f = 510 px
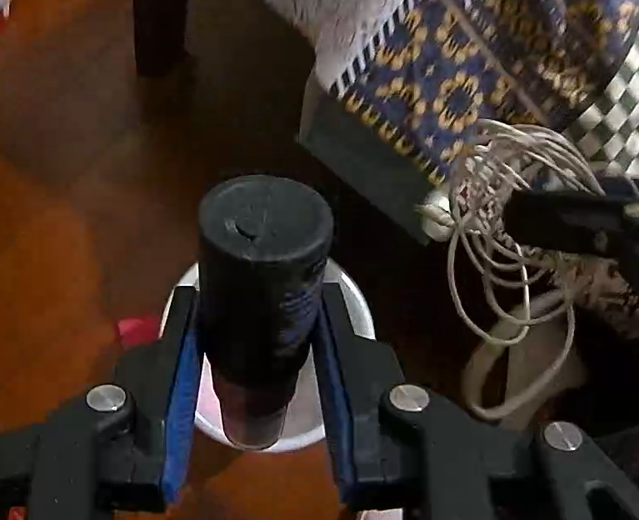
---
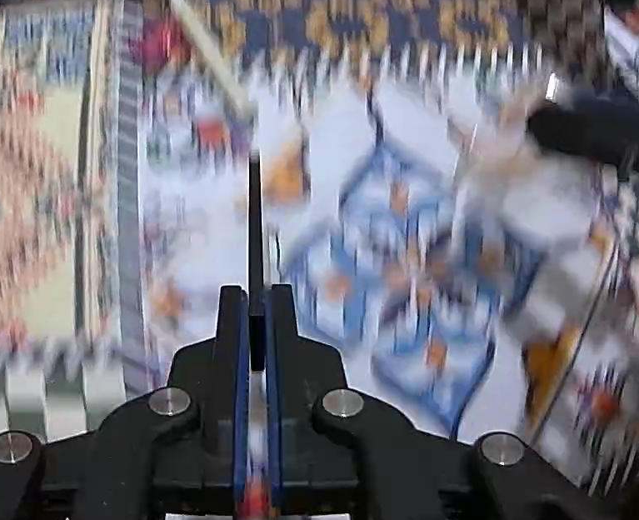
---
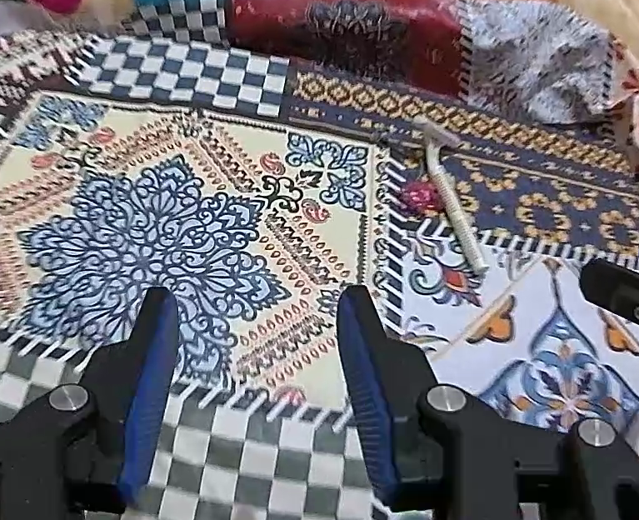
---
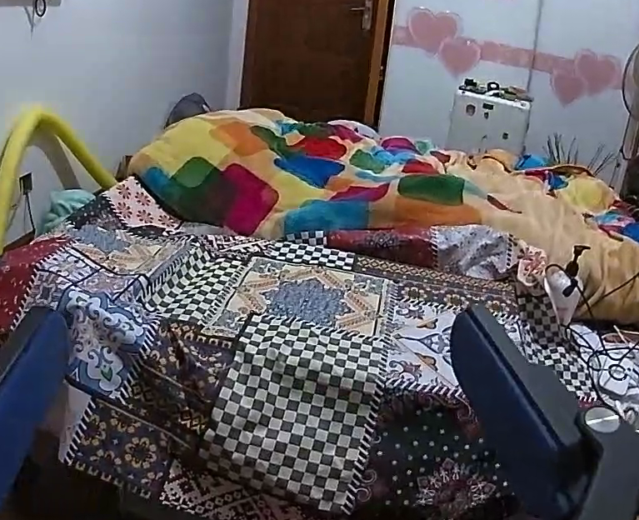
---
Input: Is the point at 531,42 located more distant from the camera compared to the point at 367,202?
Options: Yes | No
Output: Yes
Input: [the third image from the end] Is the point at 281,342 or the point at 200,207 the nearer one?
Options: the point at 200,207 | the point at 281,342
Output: the point at 281,342
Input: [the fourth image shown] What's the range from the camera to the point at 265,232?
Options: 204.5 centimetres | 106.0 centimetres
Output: 106.0 centimetres
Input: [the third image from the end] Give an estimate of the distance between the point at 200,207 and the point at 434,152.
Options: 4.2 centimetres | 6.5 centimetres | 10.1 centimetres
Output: 10.1 centimetres
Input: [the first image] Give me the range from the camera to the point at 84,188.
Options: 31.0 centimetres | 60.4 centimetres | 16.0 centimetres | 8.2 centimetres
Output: 60.4 centimetres
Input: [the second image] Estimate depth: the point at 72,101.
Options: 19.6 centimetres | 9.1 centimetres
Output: 19.6 centimetres
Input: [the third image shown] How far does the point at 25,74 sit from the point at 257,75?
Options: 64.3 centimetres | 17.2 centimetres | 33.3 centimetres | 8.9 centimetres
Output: 17.2 centimetres
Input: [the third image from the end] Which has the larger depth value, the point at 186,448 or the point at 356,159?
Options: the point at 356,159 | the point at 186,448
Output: the point at 356,159
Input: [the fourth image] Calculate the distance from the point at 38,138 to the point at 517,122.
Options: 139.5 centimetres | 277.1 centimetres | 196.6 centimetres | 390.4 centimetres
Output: 196.6 centimetres
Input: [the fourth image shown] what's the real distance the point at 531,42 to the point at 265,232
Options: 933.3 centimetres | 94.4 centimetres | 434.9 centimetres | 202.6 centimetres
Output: 202.6 centimetres
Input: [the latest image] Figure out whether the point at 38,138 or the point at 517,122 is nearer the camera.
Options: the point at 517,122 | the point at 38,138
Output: the point at 38,138
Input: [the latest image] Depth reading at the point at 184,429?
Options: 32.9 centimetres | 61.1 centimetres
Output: 61.1 centimetres
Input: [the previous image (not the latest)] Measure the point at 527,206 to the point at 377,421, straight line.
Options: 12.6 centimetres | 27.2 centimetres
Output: 27.2 centimetres
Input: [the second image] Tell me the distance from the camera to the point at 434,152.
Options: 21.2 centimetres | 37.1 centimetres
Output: 21.2 centimetres
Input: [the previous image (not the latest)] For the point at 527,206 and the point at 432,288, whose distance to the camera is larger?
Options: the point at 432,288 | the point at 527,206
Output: the point at 527,206
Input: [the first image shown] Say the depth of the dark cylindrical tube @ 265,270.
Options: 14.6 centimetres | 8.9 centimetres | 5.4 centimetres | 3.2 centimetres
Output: 8.9 centimetres
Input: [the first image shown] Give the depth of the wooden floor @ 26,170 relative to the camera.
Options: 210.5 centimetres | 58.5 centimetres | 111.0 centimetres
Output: 58.5 centimetres
